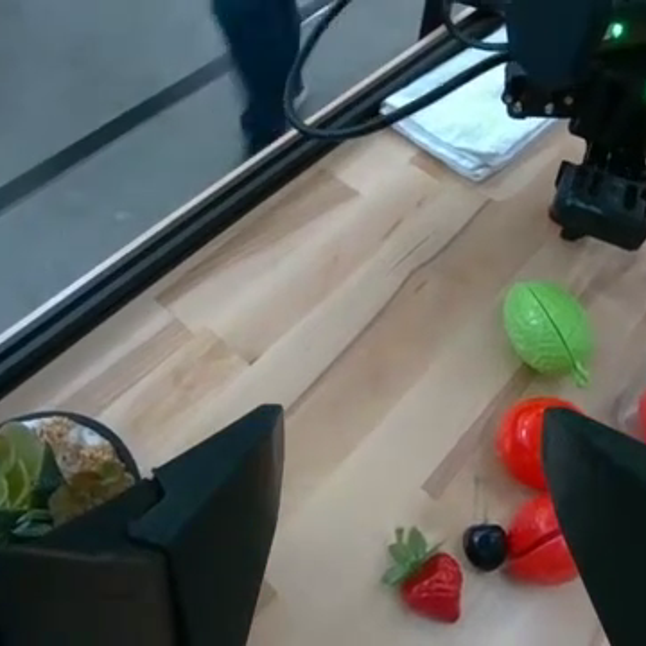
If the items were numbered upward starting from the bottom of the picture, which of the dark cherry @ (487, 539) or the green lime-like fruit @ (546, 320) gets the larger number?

The green lime-like fruit

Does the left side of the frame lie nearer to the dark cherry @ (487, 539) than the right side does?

No

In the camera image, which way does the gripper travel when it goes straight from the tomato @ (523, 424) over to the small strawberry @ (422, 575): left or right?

Left

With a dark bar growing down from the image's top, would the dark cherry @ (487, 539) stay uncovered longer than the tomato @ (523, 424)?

Yes

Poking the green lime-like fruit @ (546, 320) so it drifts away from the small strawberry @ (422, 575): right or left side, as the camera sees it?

Left

